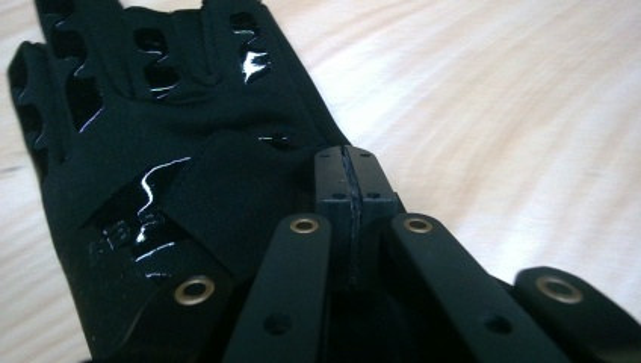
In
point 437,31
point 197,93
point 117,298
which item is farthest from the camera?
point 437,31

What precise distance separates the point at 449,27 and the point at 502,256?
0.331ft

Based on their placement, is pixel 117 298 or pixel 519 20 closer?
pixel 117 298

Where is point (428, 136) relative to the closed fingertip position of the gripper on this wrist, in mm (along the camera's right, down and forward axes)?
(31, -19, 14)

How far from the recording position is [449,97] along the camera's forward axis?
0.13 metres

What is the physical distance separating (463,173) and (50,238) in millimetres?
134

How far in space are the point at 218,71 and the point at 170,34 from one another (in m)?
0.03

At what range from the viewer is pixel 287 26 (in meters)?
0.14

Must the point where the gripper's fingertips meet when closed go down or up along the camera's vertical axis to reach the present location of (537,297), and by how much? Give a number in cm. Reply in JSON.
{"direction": "down", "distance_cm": 1.8}

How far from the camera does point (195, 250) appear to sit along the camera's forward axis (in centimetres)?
9.2

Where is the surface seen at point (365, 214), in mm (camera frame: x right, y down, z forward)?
(11, 8, 83)

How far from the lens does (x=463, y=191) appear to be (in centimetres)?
11.8

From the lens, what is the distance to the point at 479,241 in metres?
0.11

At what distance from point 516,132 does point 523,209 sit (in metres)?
0.03

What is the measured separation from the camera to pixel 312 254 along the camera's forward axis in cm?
6.7

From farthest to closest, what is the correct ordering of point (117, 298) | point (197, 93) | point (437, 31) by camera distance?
1. point (437, 31)
2. point (197, 93)
3. point (117, 298)

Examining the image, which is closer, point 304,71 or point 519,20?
point 304,71

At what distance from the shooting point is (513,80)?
0.14m

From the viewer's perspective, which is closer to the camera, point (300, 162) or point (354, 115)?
point (300, 162)

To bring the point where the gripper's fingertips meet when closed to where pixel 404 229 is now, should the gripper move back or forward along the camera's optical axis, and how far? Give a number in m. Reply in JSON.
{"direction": "back", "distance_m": 0.036}

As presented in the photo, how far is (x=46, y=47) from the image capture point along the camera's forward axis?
0.379ft

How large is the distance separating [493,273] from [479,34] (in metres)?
0.10

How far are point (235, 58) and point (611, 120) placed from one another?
0.498ft

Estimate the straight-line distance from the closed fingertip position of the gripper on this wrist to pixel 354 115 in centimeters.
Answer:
3.2

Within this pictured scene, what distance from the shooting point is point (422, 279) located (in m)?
0.06

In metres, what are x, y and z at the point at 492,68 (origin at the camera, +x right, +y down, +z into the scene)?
(0.073, -0.048, 0.139)

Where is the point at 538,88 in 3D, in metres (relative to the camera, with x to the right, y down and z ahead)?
(0.092, -0.039, 0.137)
